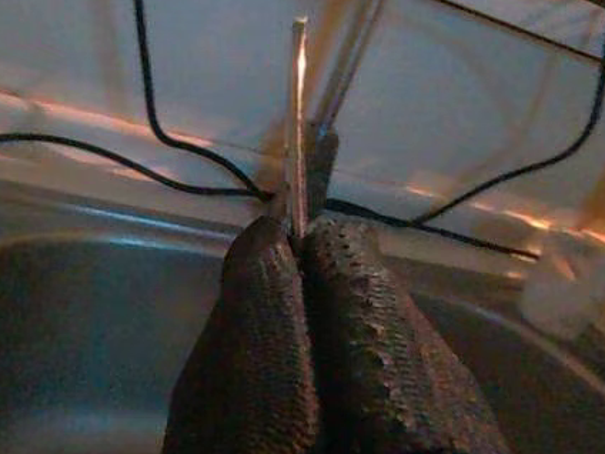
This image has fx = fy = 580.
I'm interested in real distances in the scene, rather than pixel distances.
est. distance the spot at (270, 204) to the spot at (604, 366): 28.7 cm
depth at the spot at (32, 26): 36.9 cm
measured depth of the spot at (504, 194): 57.6 cm
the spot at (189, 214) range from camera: 42.5 cm
